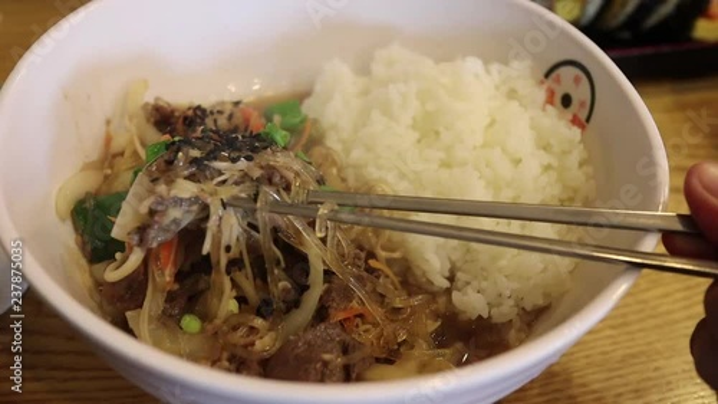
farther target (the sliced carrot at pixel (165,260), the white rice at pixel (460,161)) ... the white rice
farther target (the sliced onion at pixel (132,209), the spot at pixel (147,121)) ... the spot at pixel (147,121)
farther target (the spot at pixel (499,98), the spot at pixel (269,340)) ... the spot at pixel (499,98)
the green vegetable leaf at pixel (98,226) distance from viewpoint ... 14.4 in
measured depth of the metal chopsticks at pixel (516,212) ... 12.6 in
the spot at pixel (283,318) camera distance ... 13.4 in
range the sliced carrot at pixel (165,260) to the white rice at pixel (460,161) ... 4.6 in
